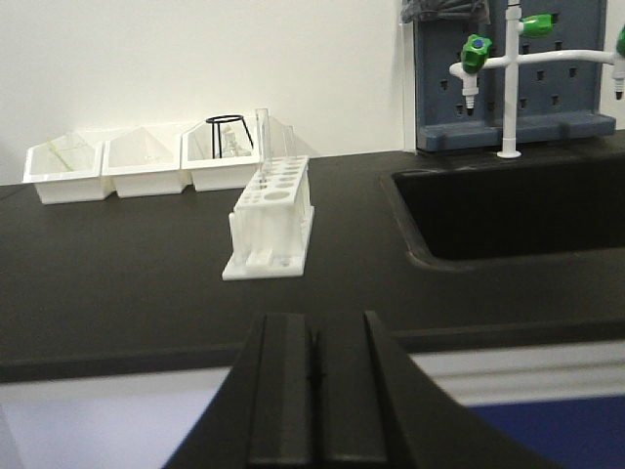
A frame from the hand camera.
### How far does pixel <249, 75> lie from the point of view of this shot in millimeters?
Depth: 1103 millimeters.

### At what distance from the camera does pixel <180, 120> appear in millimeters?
Depth: 1144 millimeters.

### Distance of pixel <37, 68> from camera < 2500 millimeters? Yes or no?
yes

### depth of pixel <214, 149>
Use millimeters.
It's 1044 millimeters away.

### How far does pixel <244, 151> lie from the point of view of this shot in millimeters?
1047 millimeters, roughly.

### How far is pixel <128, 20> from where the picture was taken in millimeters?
Looks like 1072 millimeters.

